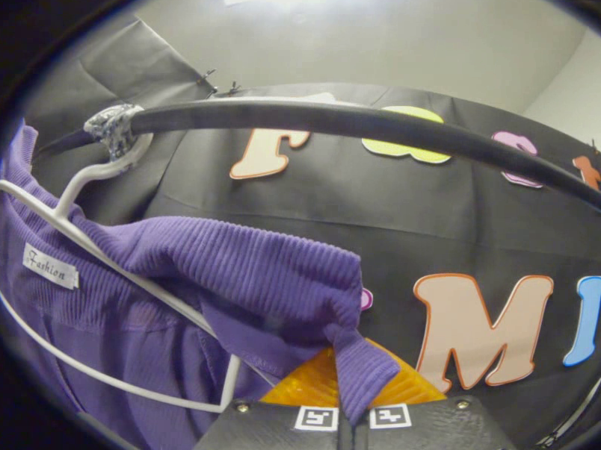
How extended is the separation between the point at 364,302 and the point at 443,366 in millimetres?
207

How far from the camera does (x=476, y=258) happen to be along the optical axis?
0.362 metres

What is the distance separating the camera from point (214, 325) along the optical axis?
0.441 ft

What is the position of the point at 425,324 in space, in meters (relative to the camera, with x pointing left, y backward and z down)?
(-0.210, -0.339, 0.197)

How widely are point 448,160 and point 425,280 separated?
35.3 centimetres

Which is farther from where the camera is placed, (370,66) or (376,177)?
(370,66)

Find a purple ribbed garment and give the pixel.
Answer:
[231, 264]

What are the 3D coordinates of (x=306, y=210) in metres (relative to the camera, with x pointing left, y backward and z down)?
(-0.013, -0.500, -0.035)

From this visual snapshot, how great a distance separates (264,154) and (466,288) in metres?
0.577

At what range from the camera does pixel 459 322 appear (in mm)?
314

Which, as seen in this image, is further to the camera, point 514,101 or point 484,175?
point 514,101

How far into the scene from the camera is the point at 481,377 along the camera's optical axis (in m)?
0.260

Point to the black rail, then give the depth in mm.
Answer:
(350, 120), 91 mm

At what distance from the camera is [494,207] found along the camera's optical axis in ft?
1.310

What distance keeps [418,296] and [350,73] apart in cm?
160.8

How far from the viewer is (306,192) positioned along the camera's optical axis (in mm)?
519

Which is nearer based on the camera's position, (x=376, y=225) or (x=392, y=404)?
(x=392, y=404)

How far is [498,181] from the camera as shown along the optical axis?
1.406ft

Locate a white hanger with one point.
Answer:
[104,256]

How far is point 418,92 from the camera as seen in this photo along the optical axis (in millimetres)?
645
